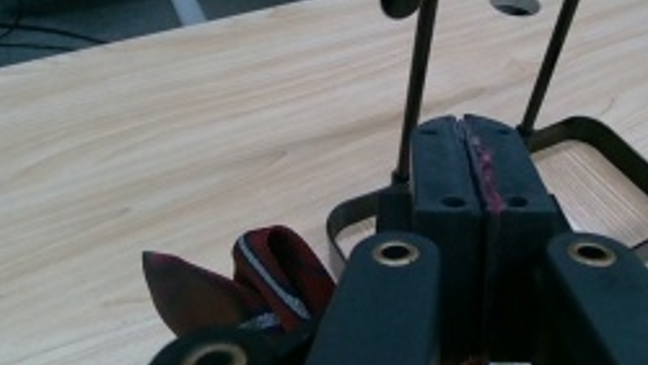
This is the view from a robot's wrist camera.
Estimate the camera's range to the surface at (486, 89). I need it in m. It's about 0.419 m away.
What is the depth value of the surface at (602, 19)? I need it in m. It's 0.484 m away.
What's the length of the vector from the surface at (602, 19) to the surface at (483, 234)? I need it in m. 0.494 m
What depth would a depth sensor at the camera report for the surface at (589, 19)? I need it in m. Maybe 0.484 m.
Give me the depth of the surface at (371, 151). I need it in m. I'd say 0.376 m.
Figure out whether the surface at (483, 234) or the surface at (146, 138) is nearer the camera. The nearer one is the surface at (483, 234).
